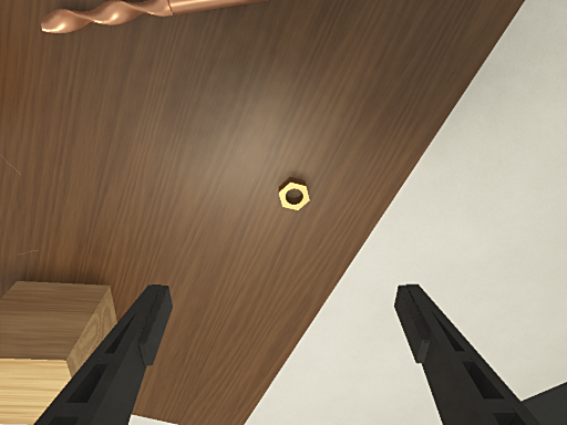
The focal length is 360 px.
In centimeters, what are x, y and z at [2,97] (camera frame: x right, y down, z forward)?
(-11.5, -4.7, 15.0)

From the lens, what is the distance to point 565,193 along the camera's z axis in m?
0.179

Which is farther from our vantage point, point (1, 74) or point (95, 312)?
point (95, 312)

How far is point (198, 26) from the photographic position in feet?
0.454

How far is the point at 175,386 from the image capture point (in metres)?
0.244

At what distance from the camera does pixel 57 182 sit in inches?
6.64

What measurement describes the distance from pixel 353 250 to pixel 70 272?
5.97 inches

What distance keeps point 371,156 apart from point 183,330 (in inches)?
5.83

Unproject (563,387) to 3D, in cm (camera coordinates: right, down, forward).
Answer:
(110.8, 69.6, 144.2)

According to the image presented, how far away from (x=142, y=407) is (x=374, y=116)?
245 millimetres

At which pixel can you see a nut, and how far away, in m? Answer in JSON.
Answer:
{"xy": [297, 200], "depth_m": 0.172}

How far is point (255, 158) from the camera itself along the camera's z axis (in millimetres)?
165

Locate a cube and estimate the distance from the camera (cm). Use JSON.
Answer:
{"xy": [47, 342], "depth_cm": 16.4}

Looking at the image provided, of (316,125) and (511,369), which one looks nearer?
(316,125)

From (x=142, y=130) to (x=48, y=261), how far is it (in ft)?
0.307

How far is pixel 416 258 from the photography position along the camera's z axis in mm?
197

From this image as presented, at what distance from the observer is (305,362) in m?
0.236

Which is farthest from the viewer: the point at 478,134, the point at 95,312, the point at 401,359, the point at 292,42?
the point at 401,359

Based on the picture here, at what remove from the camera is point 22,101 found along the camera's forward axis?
0.150 meters
